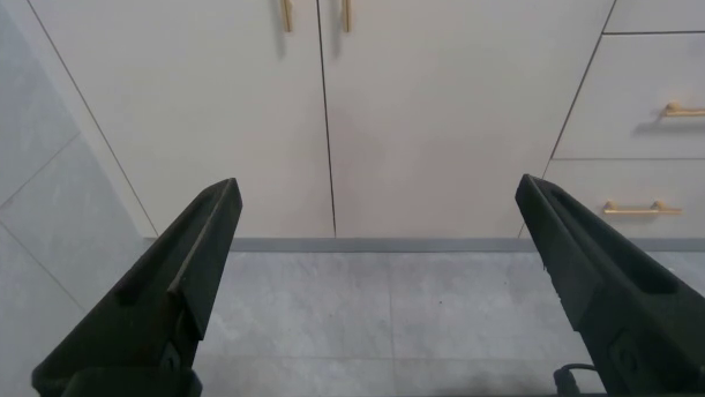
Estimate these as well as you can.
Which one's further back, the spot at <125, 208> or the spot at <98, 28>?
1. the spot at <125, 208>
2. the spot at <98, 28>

1.

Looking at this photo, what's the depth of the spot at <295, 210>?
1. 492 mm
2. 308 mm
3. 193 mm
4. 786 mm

4.

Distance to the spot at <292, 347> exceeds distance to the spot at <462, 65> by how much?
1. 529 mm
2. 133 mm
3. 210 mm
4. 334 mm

3.

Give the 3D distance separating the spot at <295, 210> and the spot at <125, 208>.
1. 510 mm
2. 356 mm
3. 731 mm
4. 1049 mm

2.

